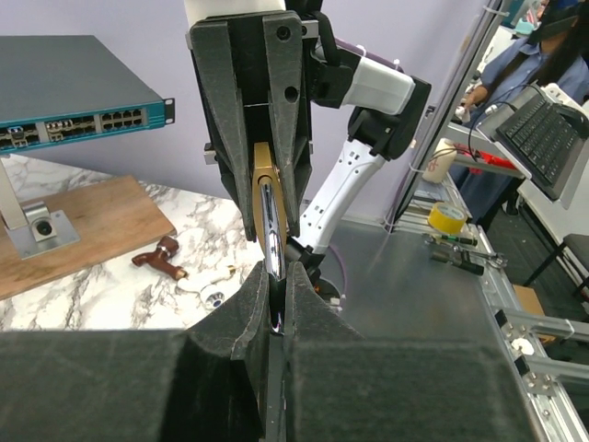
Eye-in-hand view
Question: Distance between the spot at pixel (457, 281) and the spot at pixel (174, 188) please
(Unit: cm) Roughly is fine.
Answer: Somewhere around 72 cm.

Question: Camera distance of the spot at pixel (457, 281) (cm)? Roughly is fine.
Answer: Approximately 85 cm.

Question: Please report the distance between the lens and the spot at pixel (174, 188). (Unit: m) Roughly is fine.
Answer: The spot at pixel (174, 188) sits about 0.89 m away.

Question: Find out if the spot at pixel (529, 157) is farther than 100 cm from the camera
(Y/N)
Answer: N

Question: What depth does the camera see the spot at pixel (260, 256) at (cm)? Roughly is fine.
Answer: The spot at pixel (260, 256) sits about 79 cm away.

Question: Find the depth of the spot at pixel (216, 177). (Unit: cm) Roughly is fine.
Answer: About 90 cm from the camera.

